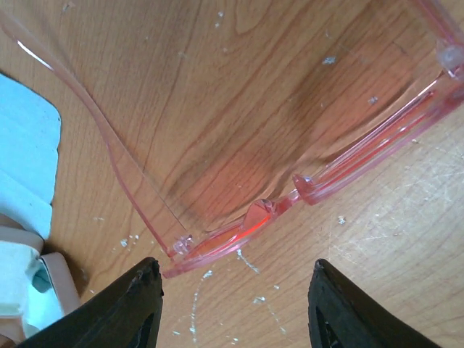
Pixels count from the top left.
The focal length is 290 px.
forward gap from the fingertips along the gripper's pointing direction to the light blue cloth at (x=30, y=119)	11.0cm
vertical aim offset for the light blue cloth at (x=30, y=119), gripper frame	Up: 1.8cm
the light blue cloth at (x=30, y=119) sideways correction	Left: 13.7cm
